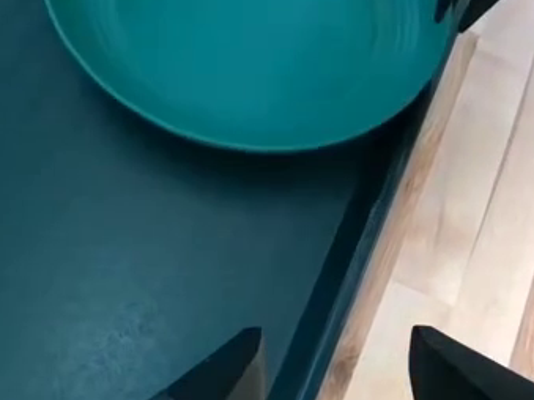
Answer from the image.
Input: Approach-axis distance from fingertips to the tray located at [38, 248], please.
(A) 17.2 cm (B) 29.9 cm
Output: (A) 17.2 cm
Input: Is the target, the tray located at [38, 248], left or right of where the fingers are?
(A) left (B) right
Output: (A) left
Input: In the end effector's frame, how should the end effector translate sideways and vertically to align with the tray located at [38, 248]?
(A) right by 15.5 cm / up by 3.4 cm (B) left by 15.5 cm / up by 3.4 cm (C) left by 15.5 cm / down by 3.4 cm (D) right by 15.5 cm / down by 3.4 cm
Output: (C) left by 15.5 cm / down by 3.4 cm
